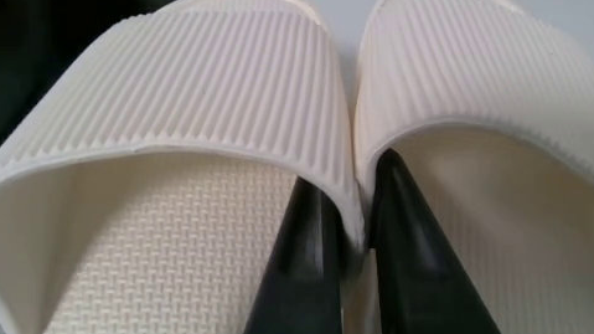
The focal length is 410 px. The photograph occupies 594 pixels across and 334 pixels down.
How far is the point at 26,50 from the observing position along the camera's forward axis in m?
0.25

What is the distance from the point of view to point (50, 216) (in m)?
0.12

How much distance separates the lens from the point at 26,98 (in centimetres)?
24.0

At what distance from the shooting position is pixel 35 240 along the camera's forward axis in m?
0.12

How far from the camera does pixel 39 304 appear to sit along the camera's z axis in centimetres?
11.9

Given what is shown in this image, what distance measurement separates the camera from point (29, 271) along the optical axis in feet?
0.39

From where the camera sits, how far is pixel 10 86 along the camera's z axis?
243mm

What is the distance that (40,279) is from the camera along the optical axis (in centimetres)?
12.1
